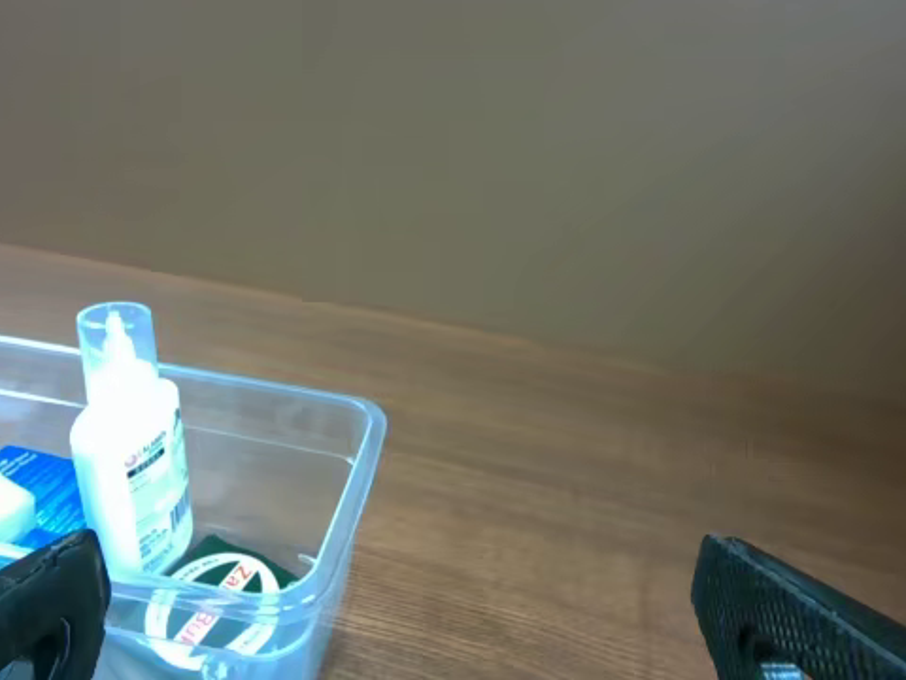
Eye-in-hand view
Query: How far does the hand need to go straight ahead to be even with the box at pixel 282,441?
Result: ~194mm
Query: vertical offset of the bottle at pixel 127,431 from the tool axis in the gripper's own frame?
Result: 75mm down
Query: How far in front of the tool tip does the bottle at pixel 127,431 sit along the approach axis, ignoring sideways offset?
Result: ~151mm
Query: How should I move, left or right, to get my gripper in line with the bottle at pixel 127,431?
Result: left
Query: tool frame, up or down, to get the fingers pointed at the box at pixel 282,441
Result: down
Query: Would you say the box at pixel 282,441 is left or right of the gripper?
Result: left
